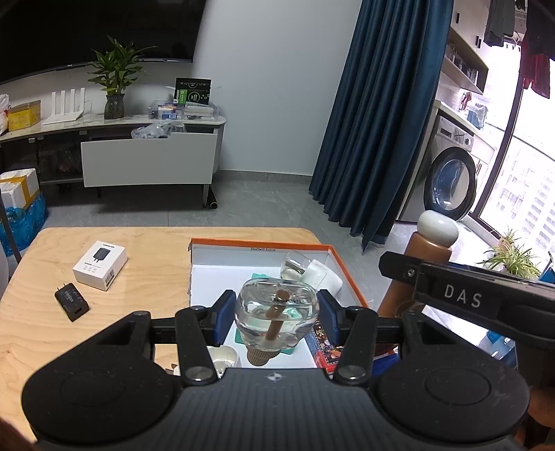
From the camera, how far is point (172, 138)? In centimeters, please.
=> Around 94.2 centimeters.
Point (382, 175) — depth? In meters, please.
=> Roughly 1.186 meters from the viewpoint.
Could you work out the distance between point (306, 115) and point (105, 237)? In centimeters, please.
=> Roughly 146.7 centimeters in a straight line.
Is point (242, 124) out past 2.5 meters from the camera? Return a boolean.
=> False
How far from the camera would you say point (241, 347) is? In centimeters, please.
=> Point (241, 347) sits about 28.5 centimeters away.
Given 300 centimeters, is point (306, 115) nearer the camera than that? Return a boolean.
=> True
